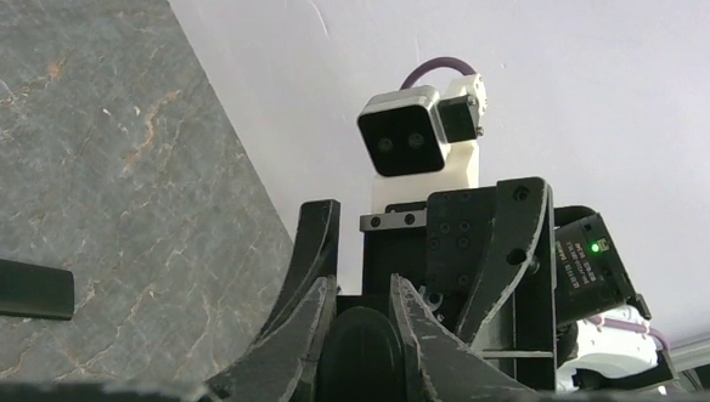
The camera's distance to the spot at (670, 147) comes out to 692 millimeters.
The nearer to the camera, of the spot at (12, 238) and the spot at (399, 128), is the spot at (399, 128).
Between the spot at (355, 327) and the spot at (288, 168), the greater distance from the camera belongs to the spot at (288, 168).
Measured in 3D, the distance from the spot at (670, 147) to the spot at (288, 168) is 537 millimeters.
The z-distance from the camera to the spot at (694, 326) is 754 millimeters.
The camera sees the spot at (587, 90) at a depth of 693 millimeters.
